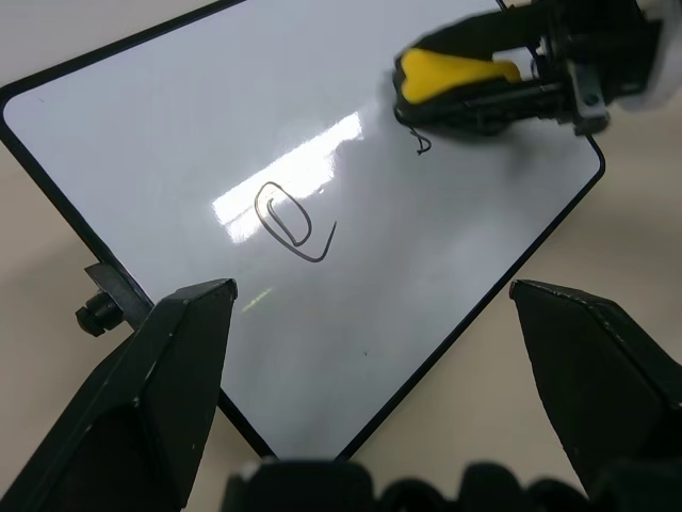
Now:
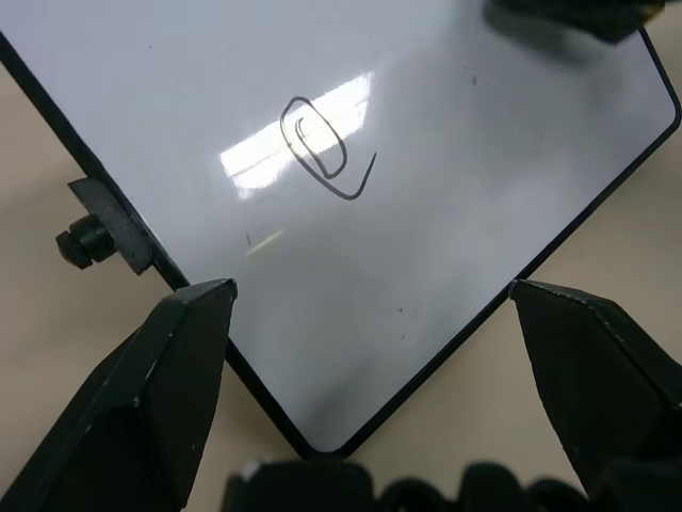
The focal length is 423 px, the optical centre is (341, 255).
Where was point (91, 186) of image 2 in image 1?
[103, 269]
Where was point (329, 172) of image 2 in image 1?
[297, 240]
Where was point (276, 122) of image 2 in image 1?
[251, 202]
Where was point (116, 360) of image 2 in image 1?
on the gripper
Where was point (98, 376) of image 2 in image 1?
on the gripper
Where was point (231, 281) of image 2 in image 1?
on the gripper
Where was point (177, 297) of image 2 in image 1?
on the gripper
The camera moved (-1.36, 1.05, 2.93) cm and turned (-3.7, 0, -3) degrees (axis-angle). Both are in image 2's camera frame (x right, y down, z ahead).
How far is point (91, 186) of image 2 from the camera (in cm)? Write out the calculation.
Match in image 1: (103, 269)
Lens distortion: small
Without the rotation = (103, 269) rotated by (3.7, 0, 3) degrees = (103, 229)
Disparity in y = 229 - 186 = 43 px
Pixels from centre = 229 - 255 = -26 px
Depth = (focal length × move down - pixels from centre × move ahead) / disparity = (423 × 1.05 - (-26) × 2.93) / 43 = (444.15 - (-76.18)) / 43 = 520.33 / 43 = 12.1 cm
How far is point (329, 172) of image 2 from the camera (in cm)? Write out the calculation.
Match in image 1: (297, 240)
Lens distortion: small
Without the rotation = (297, 240) rotated by (3.7, 0, 3) degrees = (298, 210)
Disparity in y = 210 - 172 = 38 px
Pixels from centre = 210 - 255 = -45 px
Depth = (focal length × move down - pixels from centre × move ahead) / disparity = (423 × 1.05 - (-45) × 2.93) / 38 = (444.15 - (-131.85)) / 38 = 576 / 38 = 15.2 cm
